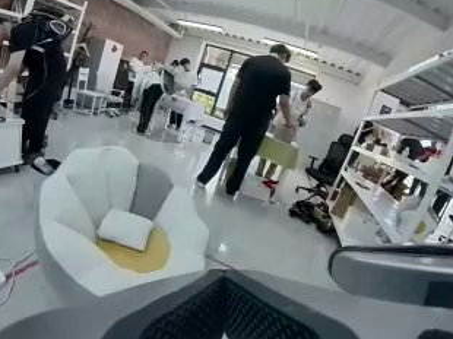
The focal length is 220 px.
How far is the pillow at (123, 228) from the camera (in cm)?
101.6
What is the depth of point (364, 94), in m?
4.848
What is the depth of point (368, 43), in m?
3.295
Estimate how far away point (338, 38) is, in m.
3.650
